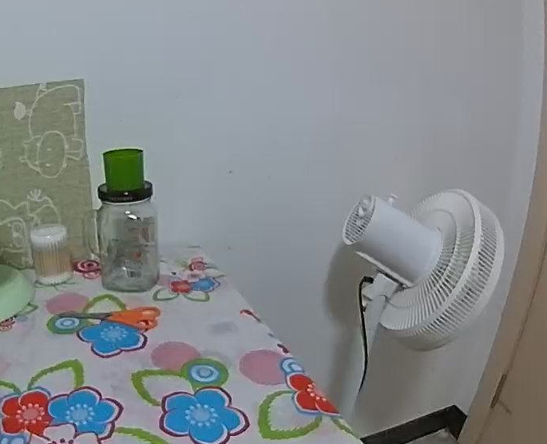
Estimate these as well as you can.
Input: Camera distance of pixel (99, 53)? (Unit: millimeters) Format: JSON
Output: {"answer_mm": 663}
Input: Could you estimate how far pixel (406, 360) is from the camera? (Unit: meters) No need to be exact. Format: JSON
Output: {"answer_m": 1.21}
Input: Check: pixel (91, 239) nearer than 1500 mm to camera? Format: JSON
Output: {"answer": true}
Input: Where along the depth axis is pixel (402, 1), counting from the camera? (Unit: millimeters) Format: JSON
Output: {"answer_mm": 869}
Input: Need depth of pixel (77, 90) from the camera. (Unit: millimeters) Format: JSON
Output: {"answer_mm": 666}
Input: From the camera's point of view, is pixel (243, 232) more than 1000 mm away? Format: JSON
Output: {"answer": false}
